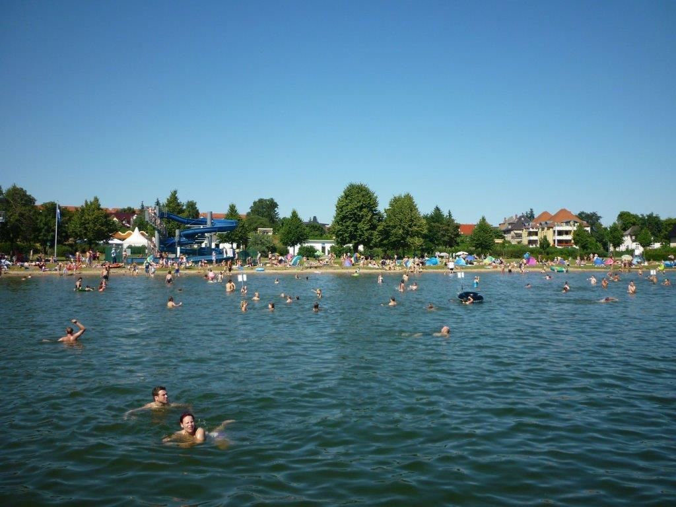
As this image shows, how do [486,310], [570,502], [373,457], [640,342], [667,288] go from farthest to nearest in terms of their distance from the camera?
[667,288], [486,310], [640,342], [373,457], [570,502]

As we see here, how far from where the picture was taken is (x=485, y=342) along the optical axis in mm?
22125

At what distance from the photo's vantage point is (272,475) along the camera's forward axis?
9.32 m

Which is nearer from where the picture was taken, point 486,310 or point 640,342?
point 640,342

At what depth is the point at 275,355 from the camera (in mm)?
19438

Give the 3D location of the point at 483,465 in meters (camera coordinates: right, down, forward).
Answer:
(2.66, 3.87, 9.77)

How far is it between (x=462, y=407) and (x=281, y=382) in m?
5.26

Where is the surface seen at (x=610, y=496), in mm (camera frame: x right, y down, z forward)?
(4370, 3904, 8570)

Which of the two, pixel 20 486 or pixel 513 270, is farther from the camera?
pixel 513 270

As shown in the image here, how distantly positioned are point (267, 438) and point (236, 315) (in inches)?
757

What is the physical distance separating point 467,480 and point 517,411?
166 inches

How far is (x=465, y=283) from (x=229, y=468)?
43.6 metres

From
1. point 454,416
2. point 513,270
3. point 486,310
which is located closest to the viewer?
point 454,416

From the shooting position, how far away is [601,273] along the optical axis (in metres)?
64.1

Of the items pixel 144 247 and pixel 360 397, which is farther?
pixel 144 247

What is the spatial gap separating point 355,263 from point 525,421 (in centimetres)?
5987

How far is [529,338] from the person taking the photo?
22953 millimetres

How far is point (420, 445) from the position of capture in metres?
10.8

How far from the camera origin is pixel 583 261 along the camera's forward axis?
250ft

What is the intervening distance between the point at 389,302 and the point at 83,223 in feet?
197

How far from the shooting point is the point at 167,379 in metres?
15.8

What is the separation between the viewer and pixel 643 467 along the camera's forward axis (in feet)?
31.8

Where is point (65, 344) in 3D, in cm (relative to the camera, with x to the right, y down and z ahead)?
(-1070, 358, 2094)
